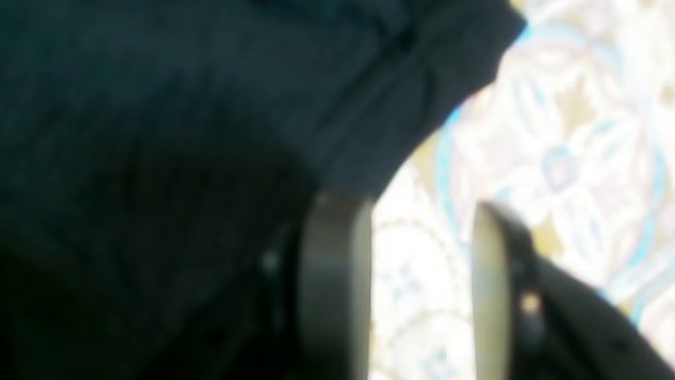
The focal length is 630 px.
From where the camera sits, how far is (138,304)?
144mm

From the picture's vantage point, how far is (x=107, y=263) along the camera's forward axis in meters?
0.143

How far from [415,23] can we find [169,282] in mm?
87

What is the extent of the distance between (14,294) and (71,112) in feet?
0.130

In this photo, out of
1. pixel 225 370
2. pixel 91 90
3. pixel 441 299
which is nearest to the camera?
pixel 225 370

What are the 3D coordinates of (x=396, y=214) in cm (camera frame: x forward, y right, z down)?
(17.5, 1.7, 0.7)

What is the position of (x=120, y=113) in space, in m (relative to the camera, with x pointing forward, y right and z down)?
(0.145, -0.046, -0.015)

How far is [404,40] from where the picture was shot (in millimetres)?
164

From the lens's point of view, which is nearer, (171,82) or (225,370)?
(225,370)

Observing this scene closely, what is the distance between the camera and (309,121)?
6.12 inches

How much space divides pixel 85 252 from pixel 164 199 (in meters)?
0.020

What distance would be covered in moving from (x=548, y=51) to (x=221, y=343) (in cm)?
15.2

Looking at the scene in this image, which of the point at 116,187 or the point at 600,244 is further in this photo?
the point at 600,244

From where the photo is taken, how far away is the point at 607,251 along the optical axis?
198mm

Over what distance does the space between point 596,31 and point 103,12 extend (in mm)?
142

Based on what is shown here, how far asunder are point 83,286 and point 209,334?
0.221 ft

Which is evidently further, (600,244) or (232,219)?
(600,244)

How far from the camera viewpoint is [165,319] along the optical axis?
5.75 inches

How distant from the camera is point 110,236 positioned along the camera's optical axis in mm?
143

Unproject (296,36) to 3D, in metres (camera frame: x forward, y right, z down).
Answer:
(0.157, -0.009, -0.035)

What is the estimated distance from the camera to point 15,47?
15.0cm

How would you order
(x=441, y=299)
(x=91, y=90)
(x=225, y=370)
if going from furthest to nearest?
(x=441, y=299), (x=91, y=90), (x=225, y=370)

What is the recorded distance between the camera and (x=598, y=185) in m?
0.198
